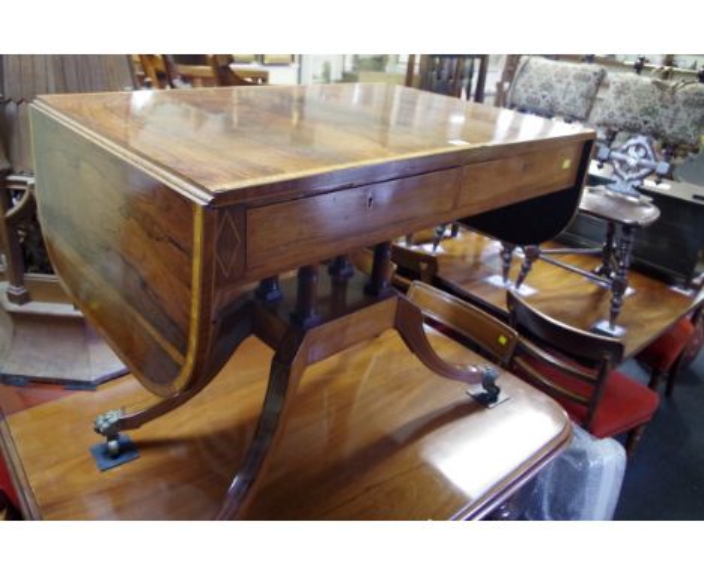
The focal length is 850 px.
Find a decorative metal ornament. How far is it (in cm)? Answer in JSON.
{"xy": [632, 164], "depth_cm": 315.6}
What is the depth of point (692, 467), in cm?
295.9
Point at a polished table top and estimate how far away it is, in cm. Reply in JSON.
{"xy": [300, 130], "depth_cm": 148.0}
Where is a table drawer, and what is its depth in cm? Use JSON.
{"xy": [346, 220], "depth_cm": 131.0}
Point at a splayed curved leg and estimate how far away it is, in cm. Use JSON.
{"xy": [268, 420], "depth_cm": 153.9}
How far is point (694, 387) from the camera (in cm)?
352.1
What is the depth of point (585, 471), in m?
2.293
